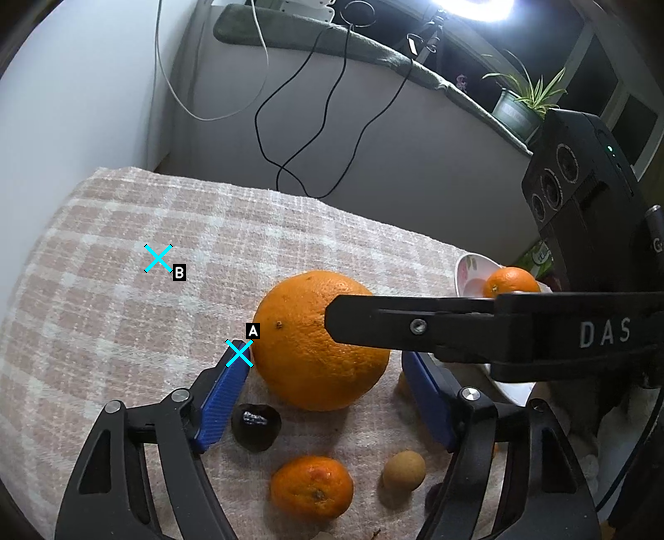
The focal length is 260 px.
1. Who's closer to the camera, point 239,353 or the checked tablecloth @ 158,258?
Point 239,353.
